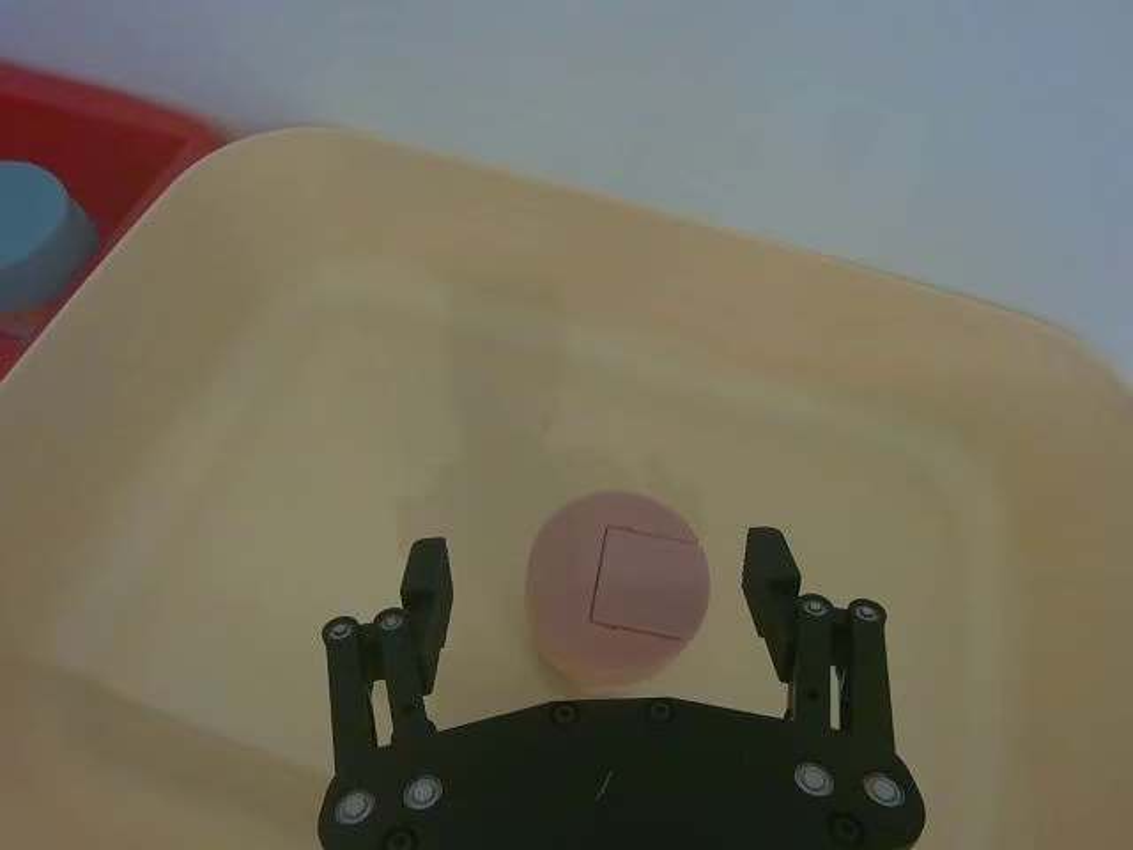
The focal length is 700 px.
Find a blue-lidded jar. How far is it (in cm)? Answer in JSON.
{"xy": [27, 231], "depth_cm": 22.2}
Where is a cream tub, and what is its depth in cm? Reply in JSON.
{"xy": [266, 353], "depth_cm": 30.1}
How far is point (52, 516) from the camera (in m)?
0.226
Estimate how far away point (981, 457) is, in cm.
29.7
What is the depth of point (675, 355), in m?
0.311
